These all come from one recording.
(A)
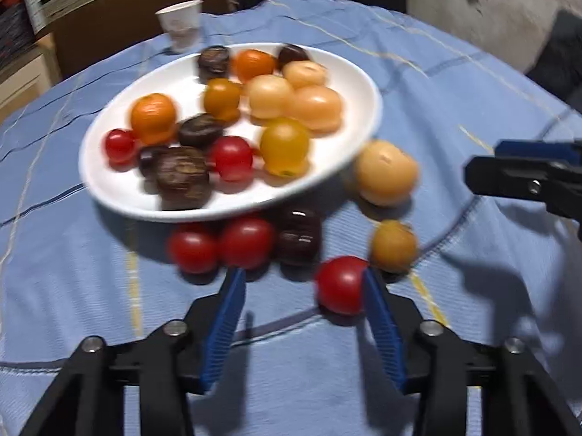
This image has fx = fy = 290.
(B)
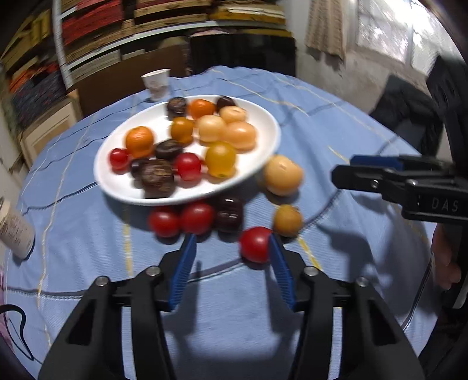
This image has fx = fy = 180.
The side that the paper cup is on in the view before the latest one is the left.
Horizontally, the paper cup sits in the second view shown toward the left.
